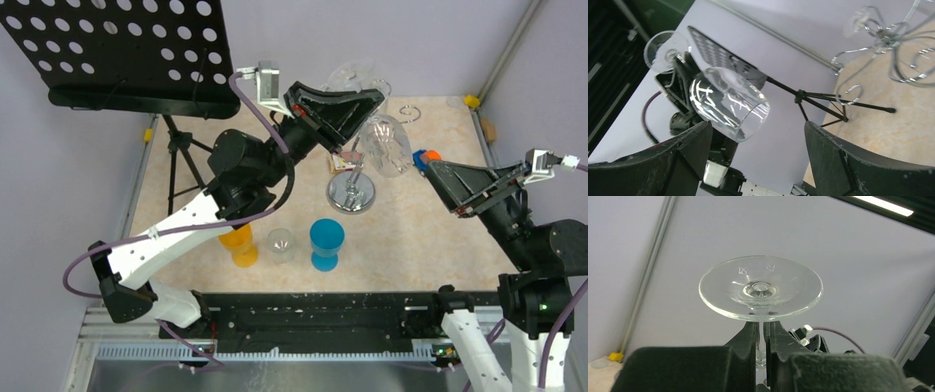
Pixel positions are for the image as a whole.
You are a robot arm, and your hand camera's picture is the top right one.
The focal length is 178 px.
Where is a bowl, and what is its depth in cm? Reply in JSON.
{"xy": [726, 102], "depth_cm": 18.0}
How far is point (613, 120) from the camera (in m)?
2.62
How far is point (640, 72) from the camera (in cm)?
265.2
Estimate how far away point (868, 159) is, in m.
0.07
